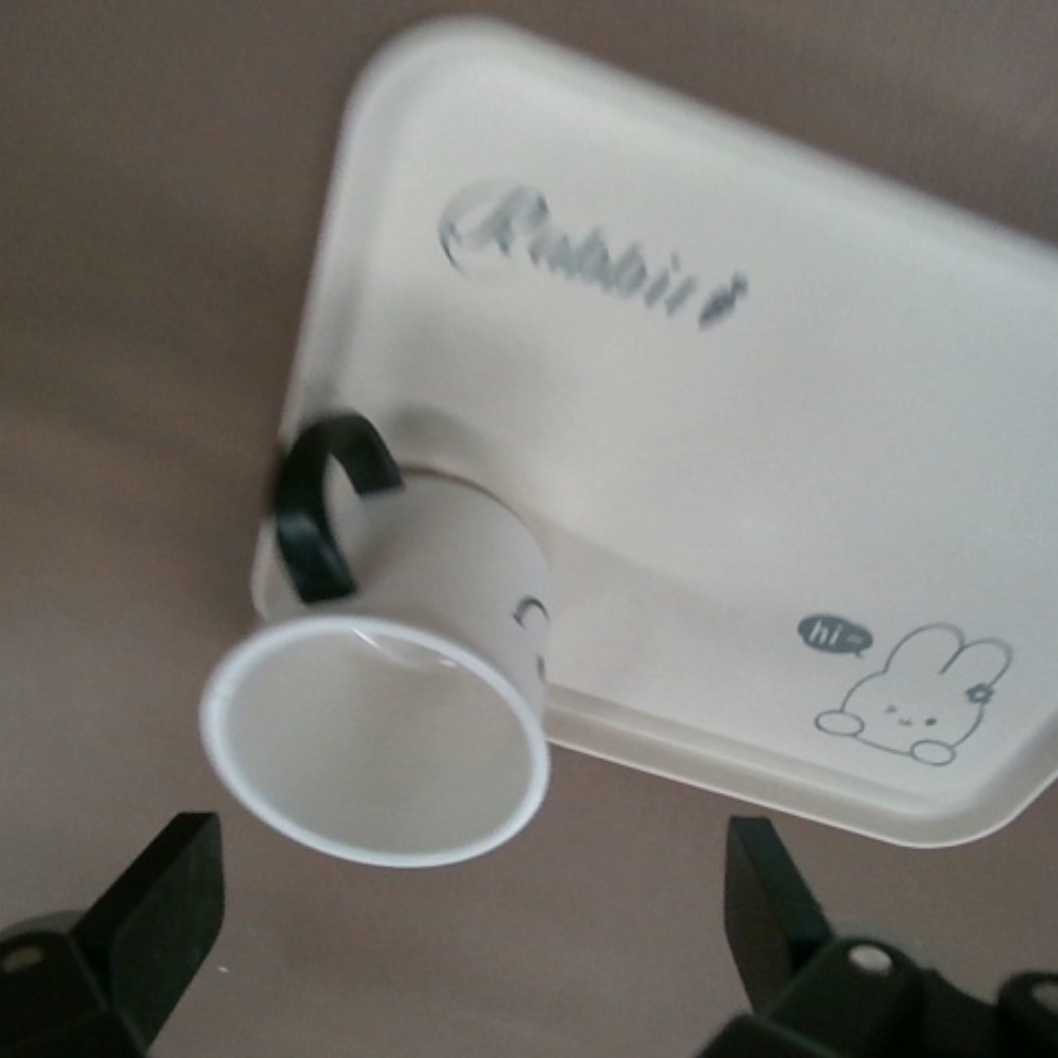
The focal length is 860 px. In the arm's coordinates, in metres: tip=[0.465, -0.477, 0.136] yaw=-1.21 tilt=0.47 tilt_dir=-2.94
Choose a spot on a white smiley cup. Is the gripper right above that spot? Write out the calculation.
White smiley cup: at (371, 721)
Spot straight below the gripper: (506, 639)
Error right in the picture ≈ -0.050 m
Error up in the picture ≈ -0.060 m
Picture right, in the arm's axes = (cos(yaw), sin(yaw)) = (cos(-1.21), sin(-1.21)) = (0.353, -0.936)
Picture up, in the arm's axes = (-sin(yaw), cos(yaw)) = (0.936, 0.353)
Move = error right * picture right + error up * picture up = -0.050 * (0.353, -0.936) + (-0.060) * (0.936, 0.353) = (-0.074, 0.026) m
Target = tip + move = (0.465, -0.477) + (-0.074, 0.026) = (0.391, -0.451) m
Distance to move = sqrt((-0.074)^2 + 0.026^2) = 0.078 m
Lined up (within 0.02 m)? 0.078 >= 0.02, so no
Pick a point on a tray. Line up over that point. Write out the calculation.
Tray: at (860, 463)
Spot straight below the gripper: (506, 639)
Error right in the picture ≈ 0.106 m
Error up in the picture ≈ 0.017 m
Picture right, in the arm's axes = (cos(yaw), sin(yaw)) = (cos(-1.21), sin(-1.21)) = (0.353, -0.936)
Picture up, in the arm's axes = (-sin(yaw), cos(yaw)) = (0.936, 0.353)
Move = error right * picture right + error up * picture up = 0.106 * (0.353, -0.936) + 0.017 * (0.936, 0.353) = (0.053, -0.093) m
Target = tip + move = (0.465, -0.477) + (0.053, -0.093) = (0.518, -0.570) m
Distance to move = sqrt(0.053^2 + (-0.093)^2) = 0.107 m
Lined up before the move (within 0.02 m)? 0.107 >= 0.02, so no
